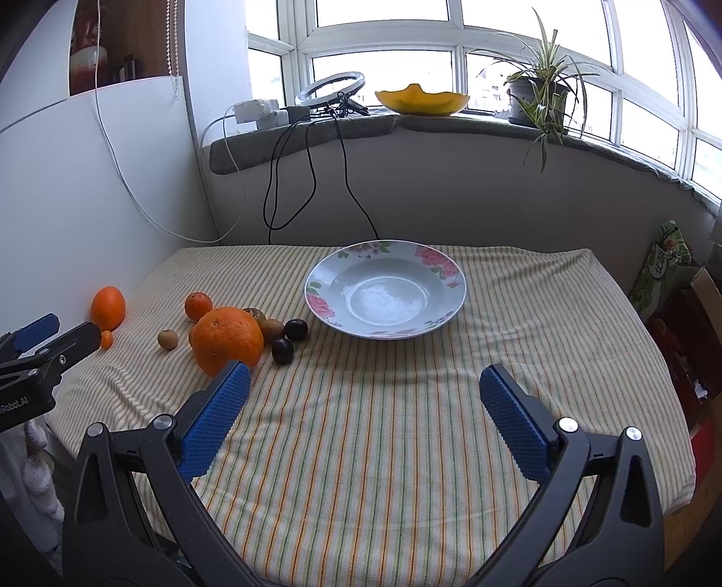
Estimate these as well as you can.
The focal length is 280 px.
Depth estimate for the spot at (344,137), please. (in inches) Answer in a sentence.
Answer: The spot at (344,137) appears at a camera distance of 18.4 in.
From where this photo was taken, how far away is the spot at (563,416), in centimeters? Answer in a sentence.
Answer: The camera sees the spot at (563,416) at a depth of 17.3 cm.
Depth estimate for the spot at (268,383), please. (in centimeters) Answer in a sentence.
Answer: The z-distance from the camera to the spot at (268,383) is 23.9 cm.
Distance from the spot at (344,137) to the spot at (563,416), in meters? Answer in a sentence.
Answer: The estimated distance from the spot at (344,137) to the spot at (563,416) is 0.528 m.
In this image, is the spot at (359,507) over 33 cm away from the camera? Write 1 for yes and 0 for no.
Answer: 0
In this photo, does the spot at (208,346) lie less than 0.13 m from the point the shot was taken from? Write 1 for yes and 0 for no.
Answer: 0
